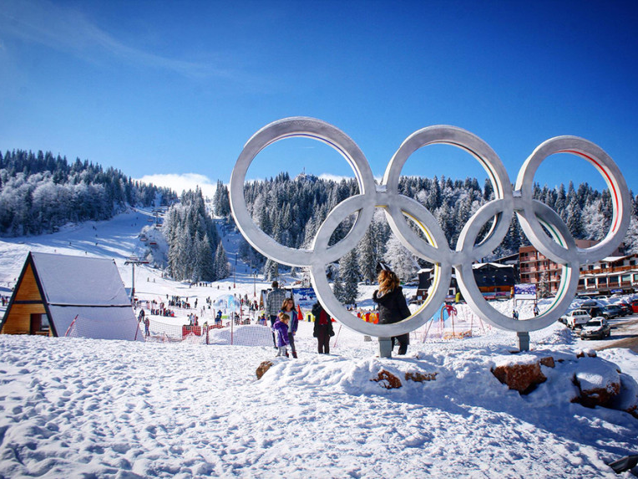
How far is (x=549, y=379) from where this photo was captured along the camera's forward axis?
8.18m

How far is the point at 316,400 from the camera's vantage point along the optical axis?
6.39 meters

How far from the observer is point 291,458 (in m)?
4.51

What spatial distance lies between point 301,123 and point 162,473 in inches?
277

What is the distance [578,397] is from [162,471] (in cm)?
815

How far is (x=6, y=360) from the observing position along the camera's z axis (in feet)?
24.2

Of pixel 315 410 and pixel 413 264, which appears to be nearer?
pixel 315 410

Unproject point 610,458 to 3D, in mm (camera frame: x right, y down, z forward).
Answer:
(4622, 3462, 5847)

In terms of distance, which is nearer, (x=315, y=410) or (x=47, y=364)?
(x=315, y=410)

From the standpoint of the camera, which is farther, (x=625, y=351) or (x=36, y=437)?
(x=625, y=351)

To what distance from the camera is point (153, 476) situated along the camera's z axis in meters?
3.84

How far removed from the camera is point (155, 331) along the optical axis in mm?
30649

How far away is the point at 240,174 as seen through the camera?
8461mm

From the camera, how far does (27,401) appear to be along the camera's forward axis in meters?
5.26

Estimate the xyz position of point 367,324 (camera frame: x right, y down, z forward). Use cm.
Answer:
(112, 194, 860)

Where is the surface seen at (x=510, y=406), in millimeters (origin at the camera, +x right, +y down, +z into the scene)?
(3803, 3309, 7380)

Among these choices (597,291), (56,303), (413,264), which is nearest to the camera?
(56,303)

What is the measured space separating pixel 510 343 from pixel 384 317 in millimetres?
11270

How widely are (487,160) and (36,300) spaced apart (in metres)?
19.7

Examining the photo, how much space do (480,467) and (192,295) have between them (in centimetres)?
6200

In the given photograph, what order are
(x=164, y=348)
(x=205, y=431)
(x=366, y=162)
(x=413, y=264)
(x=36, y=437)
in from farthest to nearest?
(x=413, y=264) > (x=164, y=348) > (x=366, y=162) > (x=205, y=431) > (x=36, y=437)

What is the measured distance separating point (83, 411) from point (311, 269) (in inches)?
190

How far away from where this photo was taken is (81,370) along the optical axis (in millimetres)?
7507
